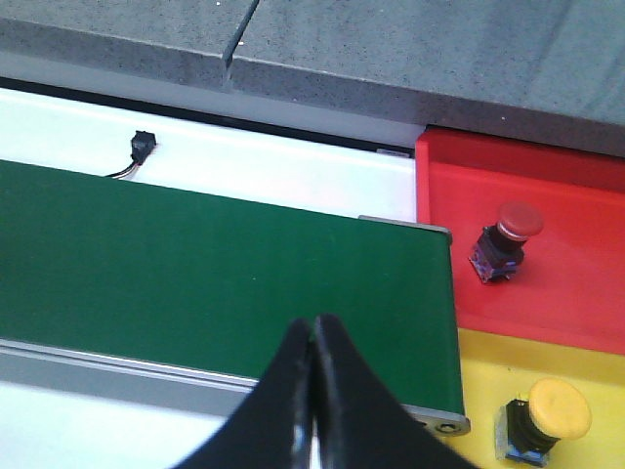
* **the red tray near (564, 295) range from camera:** 43.5 centimeters
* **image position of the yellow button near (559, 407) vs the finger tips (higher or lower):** lower
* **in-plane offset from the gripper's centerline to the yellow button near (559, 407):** right: 14.8 centimeters, then down: 13.5 centimeters
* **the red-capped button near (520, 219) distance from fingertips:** 32.1 centimeters
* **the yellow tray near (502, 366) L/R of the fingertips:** right
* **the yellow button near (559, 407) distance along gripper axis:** 13.3 centimeters
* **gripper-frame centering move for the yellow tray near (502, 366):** right: 15.0 centimeters, then down: 16.8 centimeters
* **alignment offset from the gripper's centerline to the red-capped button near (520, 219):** right: 16.9 centimeters, then down: 6.2 centimeters
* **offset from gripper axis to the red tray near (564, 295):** right: 22.8 centimeters, then down: 14.2 centimeters
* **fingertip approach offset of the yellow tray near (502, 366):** 21.6 centimeters
